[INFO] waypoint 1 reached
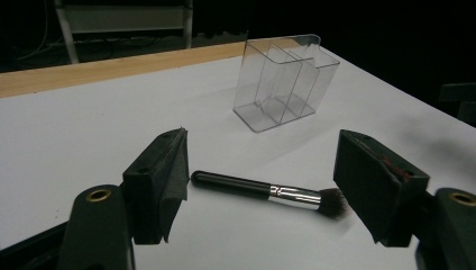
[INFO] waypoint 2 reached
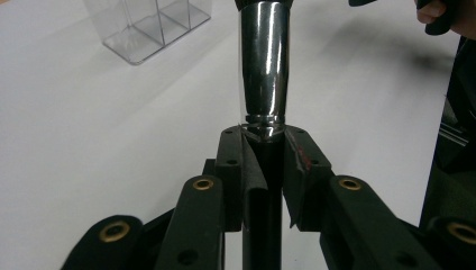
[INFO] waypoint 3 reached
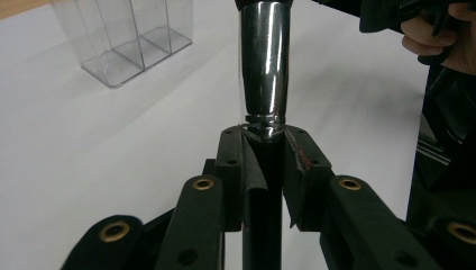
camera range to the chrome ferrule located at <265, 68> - 8.1 cm
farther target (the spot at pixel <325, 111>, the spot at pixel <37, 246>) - The spot at pixel <325, 111>
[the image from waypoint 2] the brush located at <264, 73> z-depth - 8.1 cm
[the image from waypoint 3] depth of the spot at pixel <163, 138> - 22.7 cm
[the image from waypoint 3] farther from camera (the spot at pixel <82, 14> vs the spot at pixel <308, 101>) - The spot at pixel <308, 101>
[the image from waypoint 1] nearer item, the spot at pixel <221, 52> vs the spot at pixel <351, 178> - The spot at pixel <351, 178>
